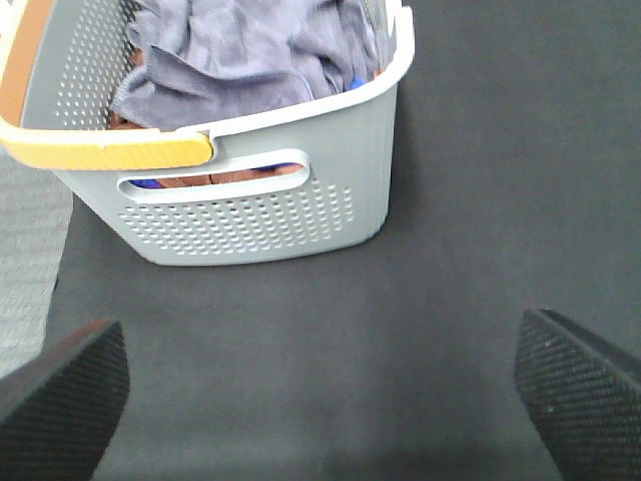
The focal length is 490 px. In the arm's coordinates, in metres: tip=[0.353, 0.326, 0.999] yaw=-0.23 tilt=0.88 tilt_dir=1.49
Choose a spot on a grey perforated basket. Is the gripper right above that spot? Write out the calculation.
Grey perforated basket: at (251, 214)
Where the gripper would land: (373, 445)
Gap right in the picture ~ -0.077 m
Gap up in the picture ~ 0.144 m
Picture right, in the arm's axes = (cos(yaw), sin(yaw)) = (cos(-0.23), sin(-0.23)) = (0.974, -0.228)
Picture up, in the arm's axes = (-sin(yaw), cos(yaw)) = (0.228, 0.974)
Move = gap right * picture right + gap up * picture up = -0.077 * (0.974, -0.228) + 0.144 * (0.228, 0.974) = (-0.042, 0.158) m
Goal = tip + move = (0.353, 0.326) + (-0.042, 0.158) = (0.311, 0.484) m
Length of the move = sqrt((-0.042)**2 + 0.158**2) = 0.163 m
Lined up (within 0.02 m)? 0.163 >= 0.02, so no
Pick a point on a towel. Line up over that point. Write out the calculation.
Towel: at (241, 51)
Where the gripper would land: (373, 445)
Gap right in the picture ~ -0.109 m
Gap up in the picture ~ 0.344 m
Picture right, in the arm's axes = (cos(yaw), sin(yaw)) = (cos(-0.23), sin(-0.23)) = (0.974, -0.228)
Picture up, in the arm's axes = (-sin(yaw), cos(yaw)) = (0.228, 0.974)
Move = gap right * picture right + gap up * picture up = -0.109 * (0.974, -0.228) + 0.344 * (0.228, 0.974) = (-0.028, 0.360) m
Goal = tip + move = (0.353, 0.326) + (-0.028, 0.360) = (0.325, 0.686) m
Length of the move = sqrt((-0.028)**2 + 0.360**2) = 0.361 m
Already lined up (within 0.02 m)? 0.361 >= 0.02, so no
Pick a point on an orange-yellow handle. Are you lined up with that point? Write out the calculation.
Orange-yellow handle: at (101, 150)
Where the gripper would land: (373, 445)
Gap right in the picture ~ -0.134 m
Gap up in the picture ~ 0.133 m
Picture right, in the arm's axes = (cos(yaw), sin(yaw)) = (cos(-0.23), sin(-0.23)) = (0.974, -0.228)
Picture up, in the arm's axes = (-sin(yaw), cos(yaw)) = (0.228, 0.974)
Move = gap right * picture right + gap up * picture up = -0.134 * (0.974, -0.228) + 0.133 * (0.228, 0.974) = (-0.100, 0.160) m
Goal = tip + move = (0.353, 0.326) + (-0.100, 0.160) = (0.253, 0.486) m
Length of the move = sqrt((-0.100)**2 + 0.160**2) = 0.189 m
Lined up (within 0.02 m)? 0.189 >= 0.02, so no
